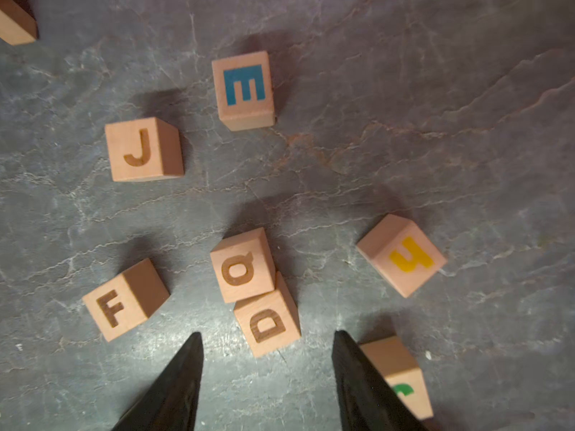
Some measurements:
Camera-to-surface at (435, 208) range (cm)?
16.2 cm
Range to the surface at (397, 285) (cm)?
13.7 cm
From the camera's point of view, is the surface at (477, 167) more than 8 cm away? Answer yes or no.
Yes
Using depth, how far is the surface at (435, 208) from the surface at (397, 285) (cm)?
5.8 cm
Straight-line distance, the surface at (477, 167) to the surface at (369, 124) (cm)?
7.1 cm
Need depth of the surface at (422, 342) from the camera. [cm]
17.3 cm
